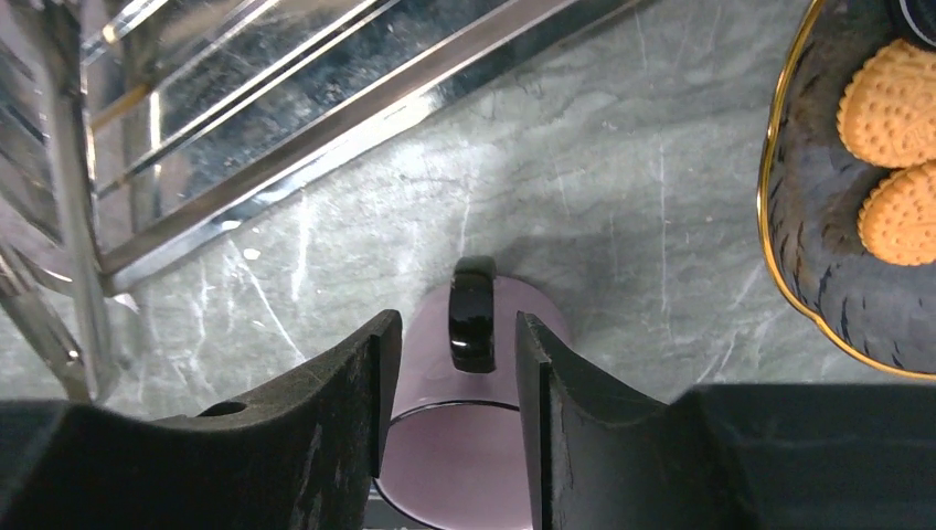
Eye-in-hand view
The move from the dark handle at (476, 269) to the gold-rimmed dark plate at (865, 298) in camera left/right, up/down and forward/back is 18.2 cm right, 1.4 cm down and 5.1 cm forward.
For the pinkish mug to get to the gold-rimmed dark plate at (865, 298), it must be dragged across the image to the right.
